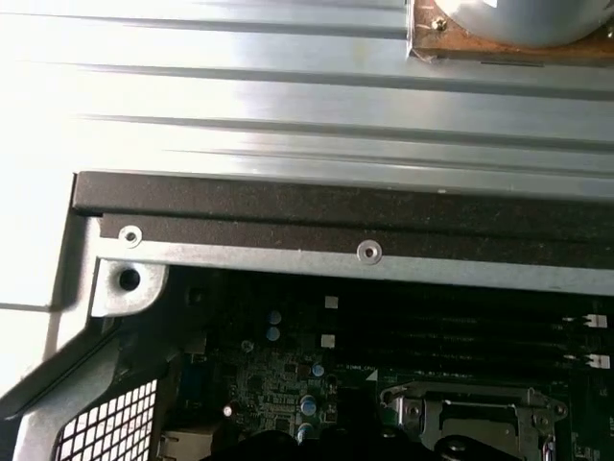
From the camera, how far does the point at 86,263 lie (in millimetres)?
83

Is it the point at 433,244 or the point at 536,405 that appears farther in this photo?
the point at 536,405

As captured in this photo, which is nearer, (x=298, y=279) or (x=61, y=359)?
(x=61, y=359)

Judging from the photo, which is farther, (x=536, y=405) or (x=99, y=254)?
(x=536, y=405)

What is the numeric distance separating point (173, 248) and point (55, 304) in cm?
2.8

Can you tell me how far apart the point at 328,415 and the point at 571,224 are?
172 millimetres

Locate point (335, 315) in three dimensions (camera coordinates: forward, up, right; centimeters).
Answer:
(21.8, -4.5, 1.6)

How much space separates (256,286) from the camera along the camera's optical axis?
8.79 inches

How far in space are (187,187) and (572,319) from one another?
22.7cm

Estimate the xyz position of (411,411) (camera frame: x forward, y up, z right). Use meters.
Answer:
(0.206, -0.096, 0.057)

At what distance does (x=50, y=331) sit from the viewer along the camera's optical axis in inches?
3.21

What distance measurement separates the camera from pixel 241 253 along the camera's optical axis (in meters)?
0.08

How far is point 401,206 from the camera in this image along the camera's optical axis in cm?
8.0

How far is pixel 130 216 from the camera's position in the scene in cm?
8.3

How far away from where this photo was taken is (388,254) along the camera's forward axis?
80mm

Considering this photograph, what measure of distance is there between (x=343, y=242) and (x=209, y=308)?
0.11 meters

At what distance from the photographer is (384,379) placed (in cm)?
21.2

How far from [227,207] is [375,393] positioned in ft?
0.56

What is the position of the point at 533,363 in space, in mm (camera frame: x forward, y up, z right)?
(210, -71, 127)

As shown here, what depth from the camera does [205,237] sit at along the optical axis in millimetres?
82

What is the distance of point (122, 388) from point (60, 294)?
0.270ft
